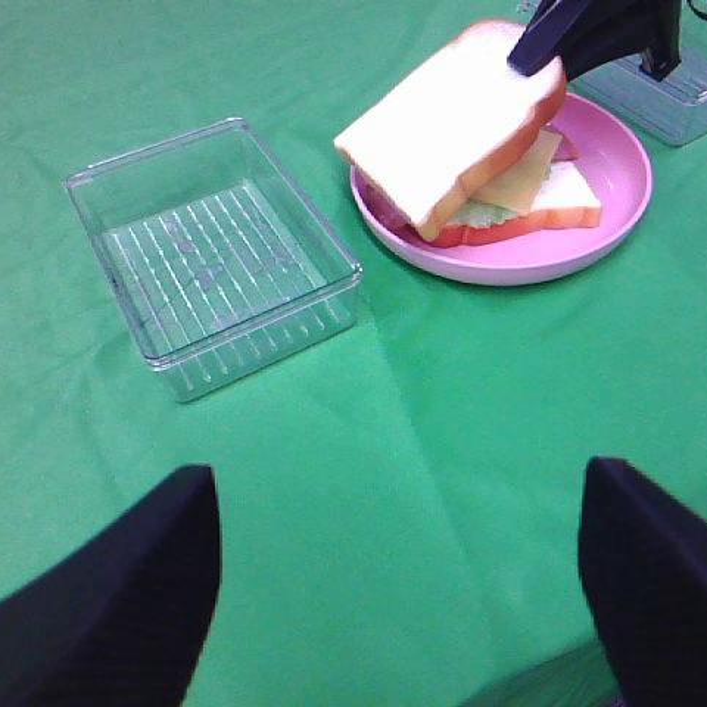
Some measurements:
How far does the arm still need to advance before the fingertips are even with the bread slice seen at 463,117, in m? Return JSON.
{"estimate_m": 0.362}
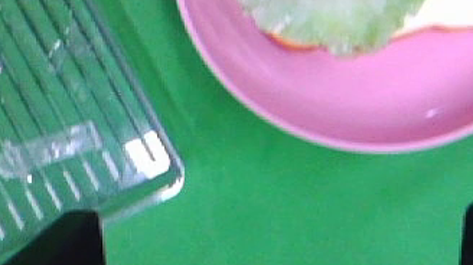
How far does the arm still need to advance before the fingertips are even with the plate seen at 431,88, in m? Return JSON.
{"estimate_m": 0.251}
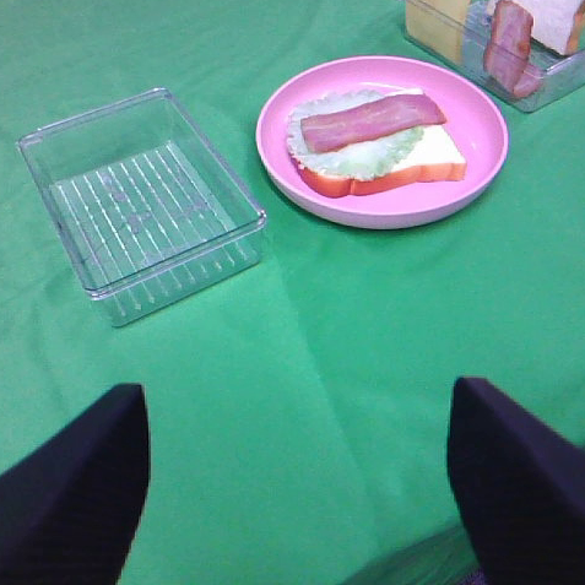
How far does the arm still need to advance before the fingertips are even with the bacon strip seen at 386,115, in m? Return JSON.
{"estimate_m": 0.432}
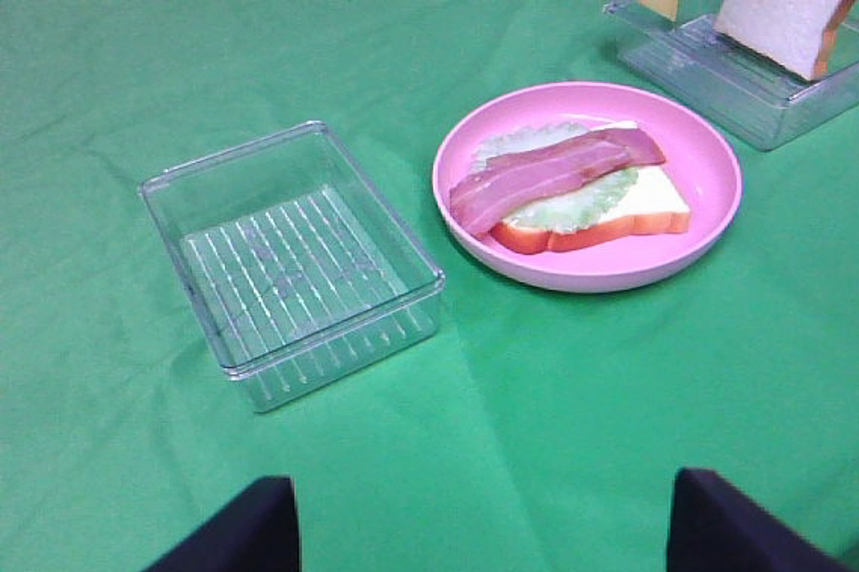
How far does the arm still need to advance before the fingertips are even with the bacon strip seen at 515,180, in m? Return JSON.
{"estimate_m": 0.412}
